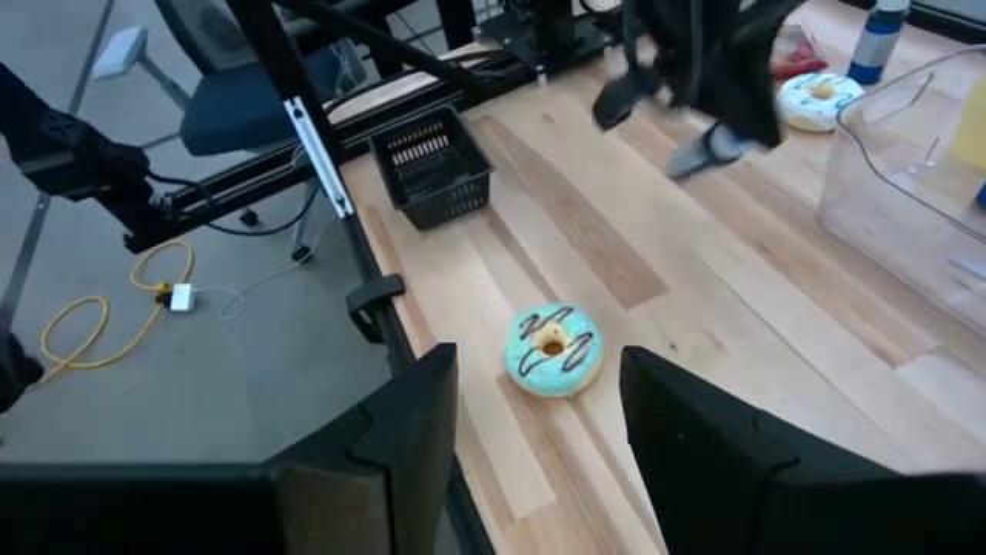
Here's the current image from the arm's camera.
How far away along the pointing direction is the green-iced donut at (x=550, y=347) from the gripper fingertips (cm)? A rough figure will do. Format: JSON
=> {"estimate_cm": 27}
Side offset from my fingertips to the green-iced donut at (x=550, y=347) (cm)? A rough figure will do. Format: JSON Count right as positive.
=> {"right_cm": 4}
